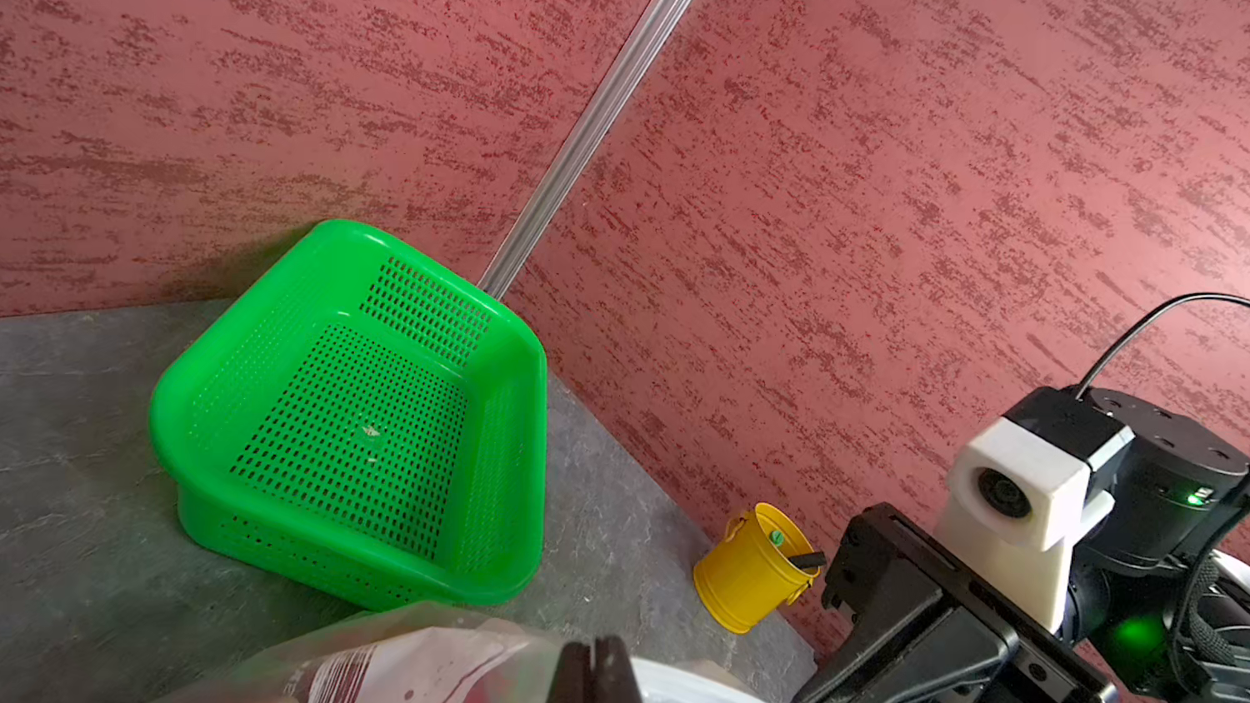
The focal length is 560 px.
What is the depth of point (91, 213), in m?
0.40
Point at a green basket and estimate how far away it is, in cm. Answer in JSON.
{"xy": [351, 413], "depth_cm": 52.9}
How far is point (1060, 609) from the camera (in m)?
0.23
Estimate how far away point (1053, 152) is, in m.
0.62
